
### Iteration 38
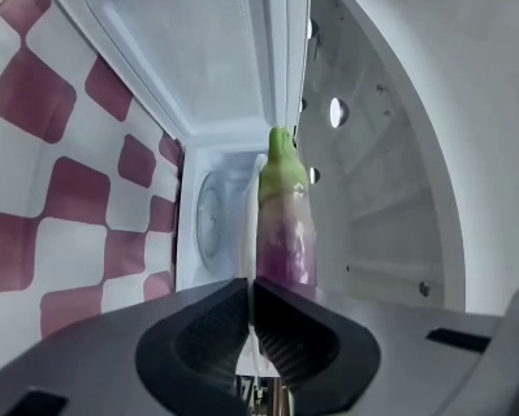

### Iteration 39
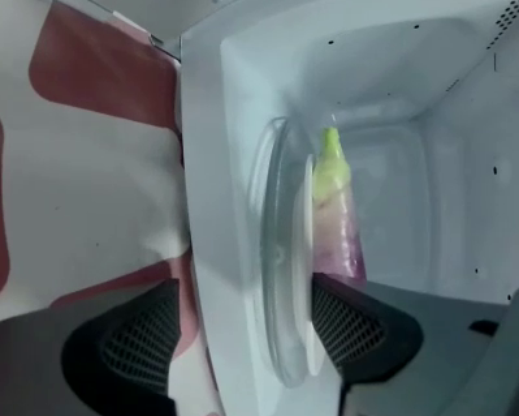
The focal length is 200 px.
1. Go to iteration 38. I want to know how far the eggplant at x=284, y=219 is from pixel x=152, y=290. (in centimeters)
30.9 centimetres.
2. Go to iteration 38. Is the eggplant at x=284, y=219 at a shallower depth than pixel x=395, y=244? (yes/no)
Yes.
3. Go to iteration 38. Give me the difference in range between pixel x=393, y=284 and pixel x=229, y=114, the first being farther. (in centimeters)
311.7 centimetres.
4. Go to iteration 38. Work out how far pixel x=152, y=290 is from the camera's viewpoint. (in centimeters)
30.8 centimetres.
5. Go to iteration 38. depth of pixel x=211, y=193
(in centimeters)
46.6 centimetres.
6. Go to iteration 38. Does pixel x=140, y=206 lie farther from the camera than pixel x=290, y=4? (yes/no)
Yes.
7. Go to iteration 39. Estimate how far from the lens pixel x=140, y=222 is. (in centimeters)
8.9 centimetres.
